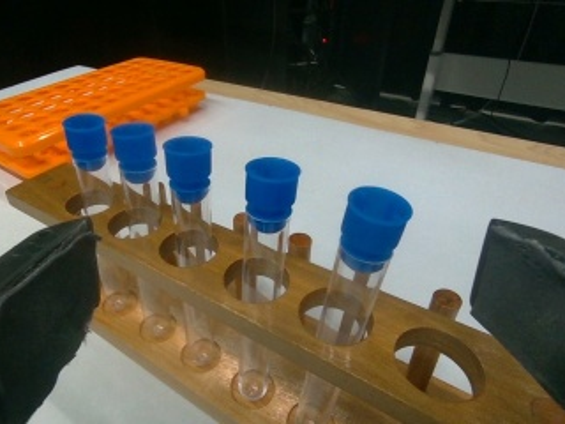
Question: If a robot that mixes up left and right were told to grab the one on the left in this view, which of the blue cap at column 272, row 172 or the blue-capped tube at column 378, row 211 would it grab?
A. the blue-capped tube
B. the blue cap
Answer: A. the blue-capped tube

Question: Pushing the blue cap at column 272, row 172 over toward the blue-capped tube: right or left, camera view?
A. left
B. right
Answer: B. right

